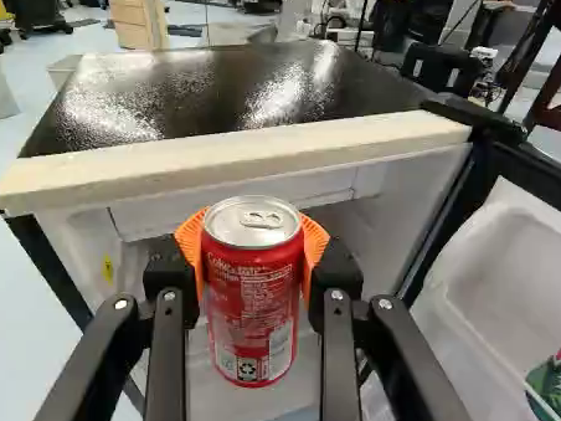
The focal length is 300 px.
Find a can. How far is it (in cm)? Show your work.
Pixel: (260, 334)
Endpoints: (251, 195), (251, 386)
Span in pixels = 386 − 195 = 191 px
True span ≈ 11.2 cm
Depth = focal length × true span / span in pixels = 300 × 11.2 / 191 = 17.6 cm
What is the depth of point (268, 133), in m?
0.290
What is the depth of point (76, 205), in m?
0.236
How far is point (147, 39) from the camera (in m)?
3.298
